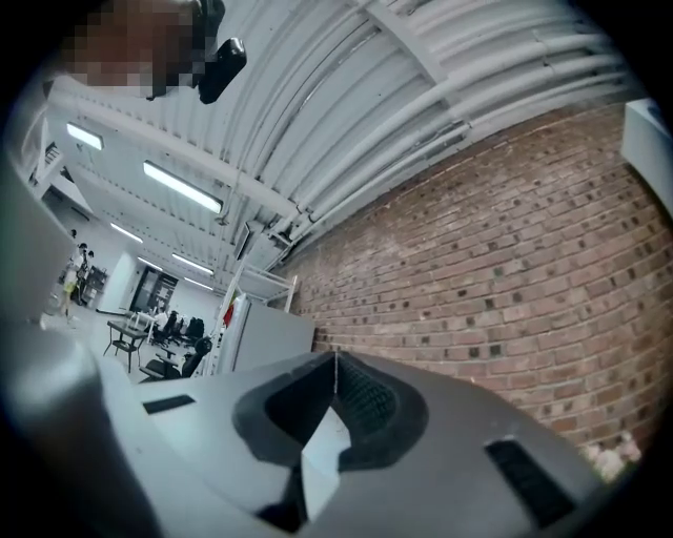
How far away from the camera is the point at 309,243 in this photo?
6.696 feet

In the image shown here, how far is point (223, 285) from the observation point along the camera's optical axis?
4853mm

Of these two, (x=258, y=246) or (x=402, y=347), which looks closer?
(x=402, y=347)

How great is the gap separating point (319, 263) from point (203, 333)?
5.62 meters

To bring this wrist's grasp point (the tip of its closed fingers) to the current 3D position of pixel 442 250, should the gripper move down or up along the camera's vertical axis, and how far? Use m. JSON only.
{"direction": "up", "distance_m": 0.147}

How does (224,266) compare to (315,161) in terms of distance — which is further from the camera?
(224,266)

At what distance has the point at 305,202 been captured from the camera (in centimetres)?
139.1

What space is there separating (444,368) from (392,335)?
282mm

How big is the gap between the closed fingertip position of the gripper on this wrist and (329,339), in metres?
1.04

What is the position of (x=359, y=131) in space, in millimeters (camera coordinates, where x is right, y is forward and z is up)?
(190, 1110, 1190)

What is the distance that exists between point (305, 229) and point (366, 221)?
725 millimetres

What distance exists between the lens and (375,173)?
1095mm

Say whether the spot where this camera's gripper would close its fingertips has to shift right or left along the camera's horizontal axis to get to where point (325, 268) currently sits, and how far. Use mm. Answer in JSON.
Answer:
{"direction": "left", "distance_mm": 102}

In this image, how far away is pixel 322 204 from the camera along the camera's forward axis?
4.611 feet

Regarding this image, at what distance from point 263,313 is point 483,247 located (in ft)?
3.93

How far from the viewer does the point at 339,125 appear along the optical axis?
1.08 metres

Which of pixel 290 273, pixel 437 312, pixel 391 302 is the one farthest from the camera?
pixel 290 273

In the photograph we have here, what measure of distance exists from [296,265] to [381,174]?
4.956 feet

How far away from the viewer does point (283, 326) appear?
0.96m

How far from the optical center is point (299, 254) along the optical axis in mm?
2174

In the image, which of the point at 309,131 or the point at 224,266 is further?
the point at 224,266

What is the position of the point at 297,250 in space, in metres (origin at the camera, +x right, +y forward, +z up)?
(-0.594, 2.302, 0.281)

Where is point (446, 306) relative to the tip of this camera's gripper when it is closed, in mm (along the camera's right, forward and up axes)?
(474, 486, -105)

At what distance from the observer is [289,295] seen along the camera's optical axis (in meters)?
1.61

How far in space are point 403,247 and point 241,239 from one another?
2.33 meters

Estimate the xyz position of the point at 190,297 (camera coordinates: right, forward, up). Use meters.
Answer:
(-5.709, 4.852, -1.110)

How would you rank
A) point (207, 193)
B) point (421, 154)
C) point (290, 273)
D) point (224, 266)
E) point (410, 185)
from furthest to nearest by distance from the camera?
point (224, 266) → point (290, 273) → point (207, 193) → point (410, 185) → point (421, 154)
